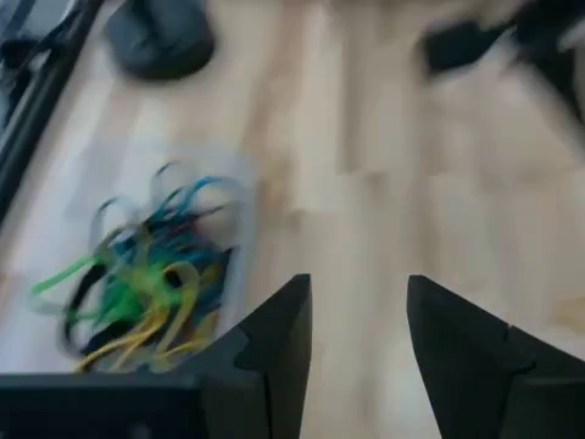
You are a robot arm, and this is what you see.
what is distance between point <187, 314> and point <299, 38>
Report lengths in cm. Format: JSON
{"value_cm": 35.0}

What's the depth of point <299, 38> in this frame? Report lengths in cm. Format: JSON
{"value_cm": 47.7}

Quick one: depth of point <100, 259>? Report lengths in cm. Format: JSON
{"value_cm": 32.4}

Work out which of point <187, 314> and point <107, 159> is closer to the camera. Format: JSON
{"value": "point <187, 314>"}

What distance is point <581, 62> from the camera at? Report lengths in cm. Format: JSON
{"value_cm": 20.7}

